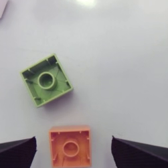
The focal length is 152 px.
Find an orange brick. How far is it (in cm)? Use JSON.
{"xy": [70, 146], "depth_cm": 11.5}
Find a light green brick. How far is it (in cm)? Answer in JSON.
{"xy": [46, 80], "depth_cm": 11.9}
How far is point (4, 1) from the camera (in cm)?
12.5
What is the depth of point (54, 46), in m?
0.134
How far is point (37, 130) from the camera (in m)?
0.135
